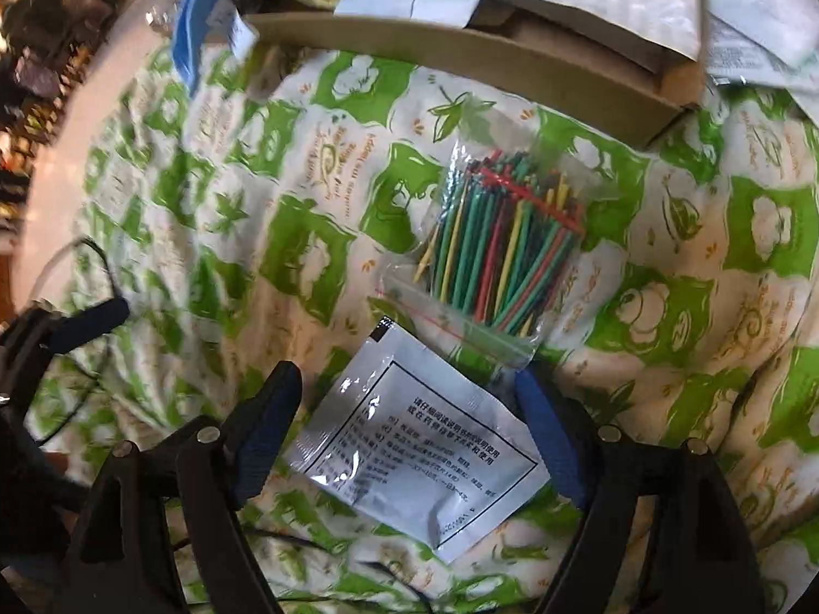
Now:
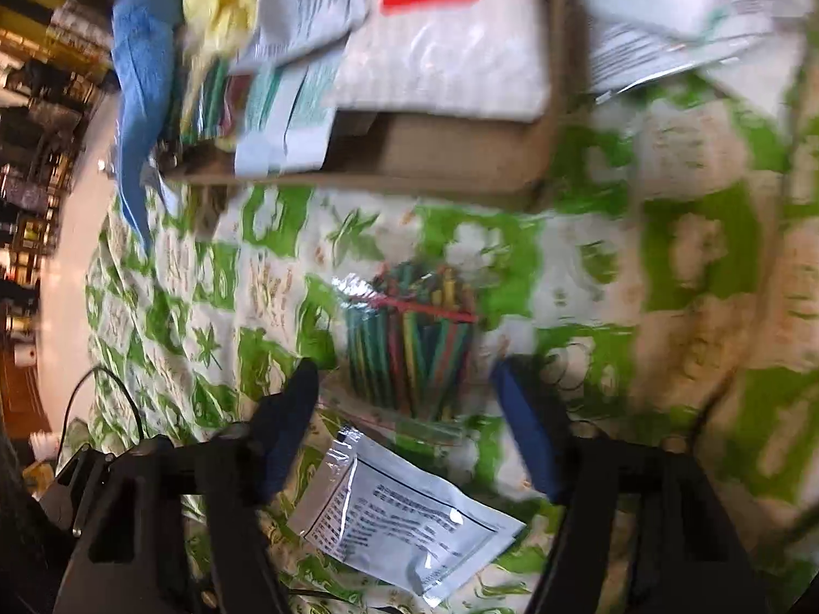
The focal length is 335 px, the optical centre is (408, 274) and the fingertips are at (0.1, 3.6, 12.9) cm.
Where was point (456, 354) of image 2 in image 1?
[554, 263]
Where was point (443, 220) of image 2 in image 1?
[561, 128]
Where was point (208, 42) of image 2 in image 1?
out of view
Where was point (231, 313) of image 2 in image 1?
[272, 181]
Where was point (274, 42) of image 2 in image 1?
out of view
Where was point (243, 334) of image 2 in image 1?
[283, 204]
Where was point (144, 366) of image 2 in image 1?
[138, 238]
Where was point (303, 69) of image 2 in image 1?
out of view
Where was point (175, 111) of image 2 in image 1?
out of view
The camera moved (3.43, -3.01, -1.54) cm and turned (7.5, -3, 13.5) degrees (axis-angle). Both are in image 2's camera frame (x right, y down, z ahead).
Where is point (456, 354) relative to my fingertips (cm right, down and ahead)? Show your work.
In image 1: (554, 263)
Lens distortion: small
Without the rotation = (554, 263) rotated by (-7.5, 3, -13.5) degrees = (573, 270)
Disparity in x = 573 - 456 = 117 px
Pixels from centre = 573 - 408 = 165 px
Depth = (focal length * move right - pixels from centre * move ahead) / disparity = (335 * 3.43 - 165 * (-1.54)) / 117 = (1149.05 - (-254.1)) / 117 = 1403.15 / 117 = 12.0 cm
Right of the camera = (x - centre x) * depth / focal length = (456 - 408) * 12.0 / 335 = 1.7 cm
Down from the camera = (y - centre y) * depth / focal length = (354 - 274) * 12.0 / 335 = 2.9 cm
From the fingertips = (right, down, depth) - fingertips = (1.7, 2.9, 12.0) - (0.1, 3.6, 12.9) = (1.6, -0.7, -0.9) cm
Between the fingers? yes
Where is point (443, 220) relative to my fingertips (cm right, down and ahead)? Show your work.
In image 1: (561, 128)
Lens distortion: too large to triangulate
Depth: about 11.7 cm
Right of the camera = (x - centre x) * depth / focal length = (443 - 408) * 11.7 / 335 = 1.2 cm
Down from the camera = (y - centre y) * depth / focal length = (220 - 274) * 11.7 / 335 = -1.9 cm
From the fingertips = (right, down, depth) - fingertips = (1.2, -1.9, 11.7) - (0.1, 3.6, 12.9) = (1.1, -5.5, -1.2) cm
Between the fingers? no
